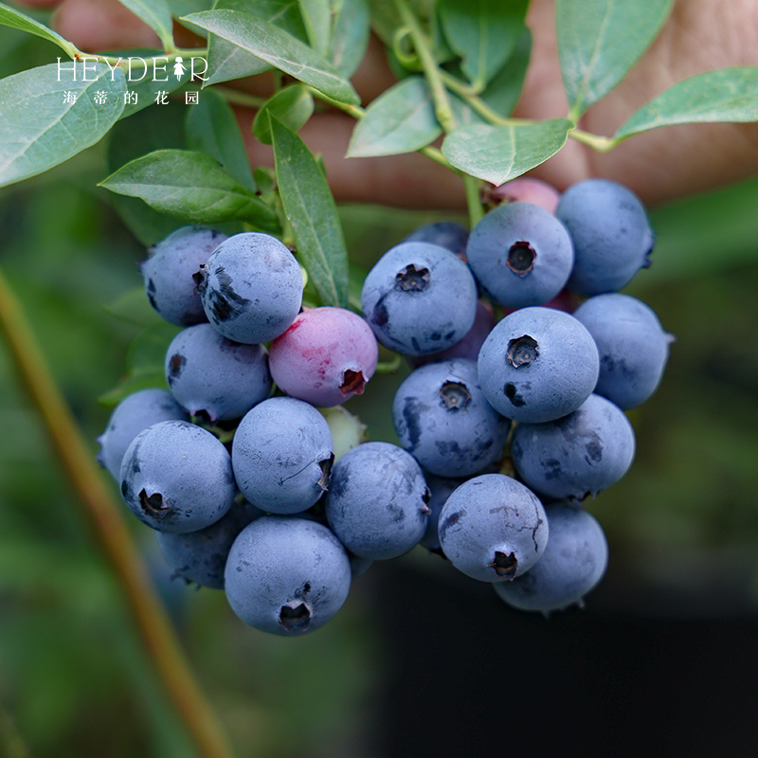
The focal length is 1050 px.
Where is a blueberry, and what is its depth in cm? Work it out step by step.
Pixel: (286, 575)
Endpoints: (225, 574), (351, 576)
Size in pixels = √((351 - 225)² + (576 - 574)²) = 126 px
Actual size ≈ 1.8 cm
Distance = focal length · actual size / size in pixels = 1050 · 1.8 / 126 = 15.0 cm
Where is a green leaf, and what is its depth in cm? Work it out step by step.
Pixel: (312, 216)
Endpoints: (274, 117), (340, 305)
Size in pixels = √((340 - 274)² + (305 - 117)²) = 199 px
Actual size ≈ 3.0 cm
Distance = focal length · actual size / size in pixels = 1050 · 3.0 / 199 = 15.8 cm
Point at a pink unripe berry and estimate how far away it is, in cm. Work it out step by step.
Pixel: (324, 356)
Endpoints: (273, 377), (374, 336)
Size in pixels = √((374 - 273)² + (377 - 336)²) = 109 px
Actual size ≈ 1.6 cm
Distance = focal length · actual size / size in pixels = 1050 · 1.6 / 109 = 15.4 cm
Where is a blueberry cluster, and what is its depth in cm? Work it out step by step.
Pixel: (455, 406)
Endpoints: (118, 482), (663, 331)
Size in pixels = √((663 - 118)² + (482 - 331)²) = 566 px
Actual size ≈ 8.3 cm
Distance = focal length · actual size / size in pixels = 1050 · 8.3 / 566 = 15.4 cm
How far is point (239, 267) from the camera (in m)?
0.145
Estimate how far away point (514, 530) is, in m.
0.149
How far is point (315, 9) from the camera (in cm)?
17.2
